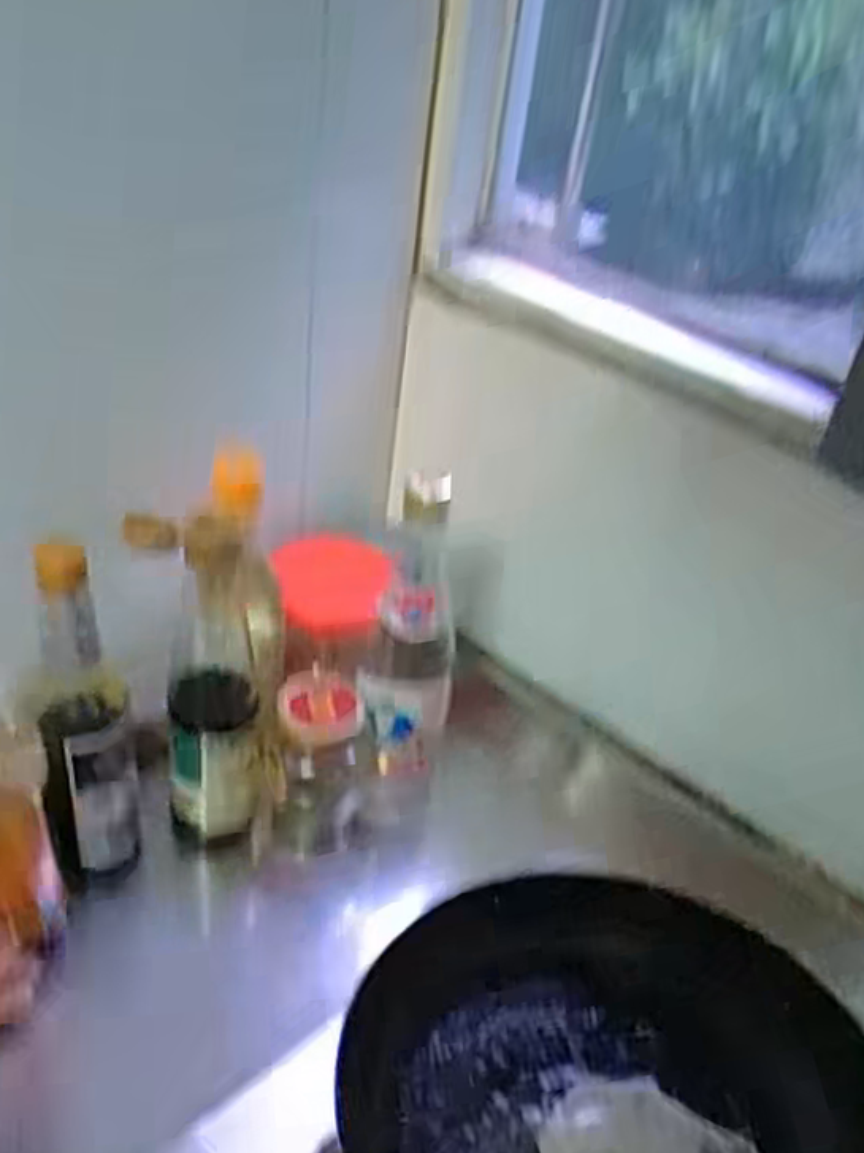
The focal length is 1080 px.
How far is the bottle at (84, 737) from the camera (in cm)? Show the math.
Edge pixels: (49, 538), (110, 883)
True size: about 21.9 cm
Size in pixels = sqrt((110 - 49)^2 + (883 - 538)^2) = 350 px
Distance from the camera = focal length * true size / size in pixels = 1080 * 21.9 / 350 = 67.6 cm
